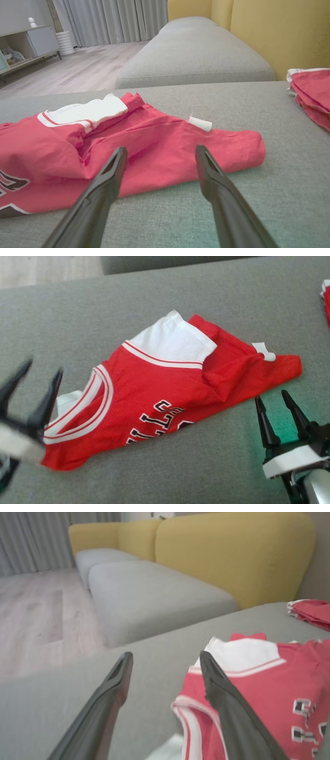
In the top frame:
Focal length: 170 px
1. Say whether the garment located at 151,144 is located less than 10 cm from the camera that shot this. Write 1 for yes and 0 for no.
0
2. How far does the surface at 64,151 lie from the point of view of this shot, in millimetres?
143 mm
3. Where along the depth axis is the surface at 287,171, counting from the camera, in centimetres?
15.8 cm
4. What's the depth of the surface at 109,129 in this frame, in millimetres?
213 mm
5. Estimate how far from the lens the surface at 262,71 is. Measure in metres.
0.536 m
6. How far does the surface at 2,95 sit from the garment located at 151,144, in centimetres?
215.4 cm
